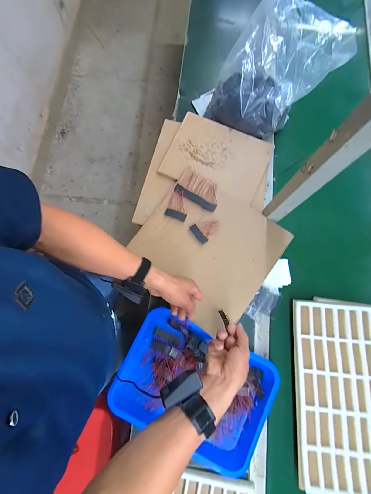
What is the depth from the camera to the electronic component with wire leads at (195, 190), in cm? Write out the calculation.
Opposite edges: (177, 181), (217, 205)
Actual size across the view ≈ 13.2 cm
Size in the image = √((217 - 177)² + (205 - 181)²) = 47 px
Focal length ≈ 230 px
Distance = focal length × actual size / size in the image = 230 × 13.2 / 47 = 64.6 cm
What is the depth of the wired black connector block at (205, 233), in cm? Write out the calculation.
Opposite edges: (195, 238), (217, 220)
Actual size across the view ≈ 7.9 cm
Size in the image = √((217 - 195)² + (238 - 220)²) = 28 px
Distance = focal length × actual size / size in the image = 230 × 7.9 / 28 = 64.9 cm
